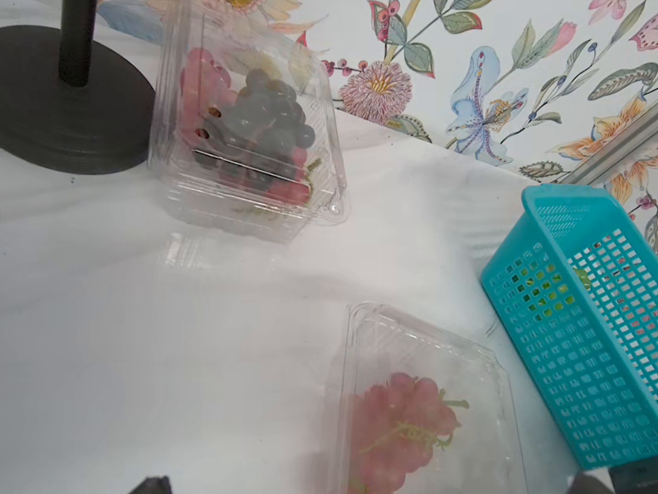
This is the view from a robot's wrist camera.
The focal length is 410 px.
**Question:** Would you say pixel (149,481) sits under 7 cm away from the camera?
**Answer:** Nope

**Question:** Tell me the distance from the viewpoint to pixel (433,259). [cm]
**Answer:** 42.0 cm

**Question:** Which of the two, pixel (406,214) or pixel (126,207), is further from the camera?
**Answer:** Pixel (406,214)

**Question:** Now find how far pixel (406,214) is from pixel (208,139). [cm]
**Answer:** 24.4 cm

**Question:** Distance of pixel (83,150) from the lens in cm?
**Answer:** 27.7 cm

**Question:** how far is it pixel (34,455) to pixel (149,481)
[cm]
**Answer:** 14.6 cm

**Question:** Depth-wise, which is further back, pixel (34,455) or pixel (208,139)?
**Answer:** Pixel (208,139)

